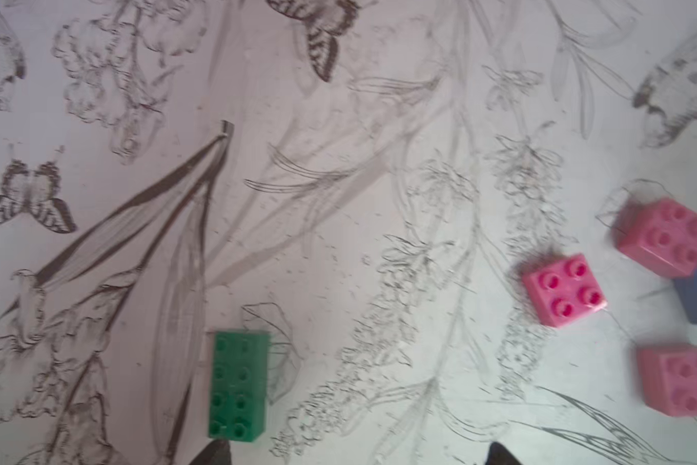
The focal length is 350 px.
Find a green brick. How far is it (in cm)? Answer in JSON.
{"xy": [239, 371], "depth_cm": 22.1}
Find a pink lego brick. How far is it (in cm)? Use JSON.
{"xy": [669, 237], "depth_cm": 19.8}
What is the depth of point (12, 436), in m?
0.259
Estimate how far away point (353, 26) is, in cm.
25.4
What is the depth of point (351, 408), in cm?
22.9
